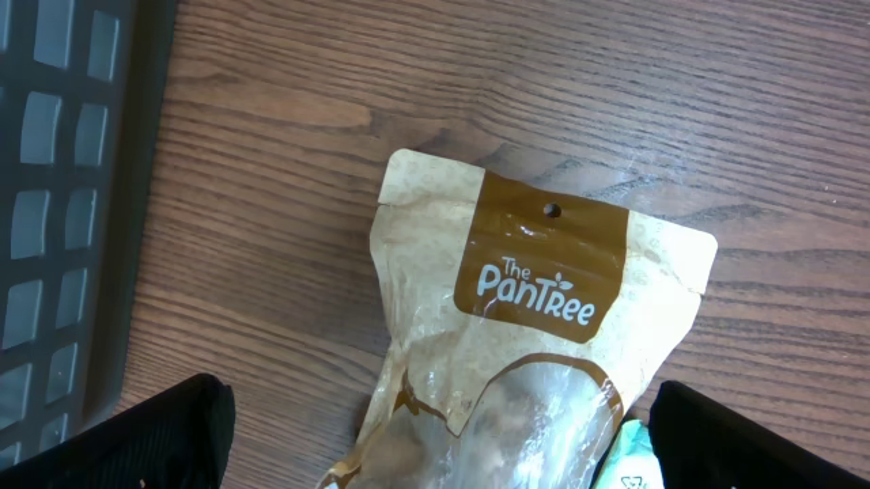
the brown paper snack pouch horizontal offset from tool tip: 0.046 m right
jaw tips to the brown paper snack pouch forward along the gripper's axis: 0.088 m
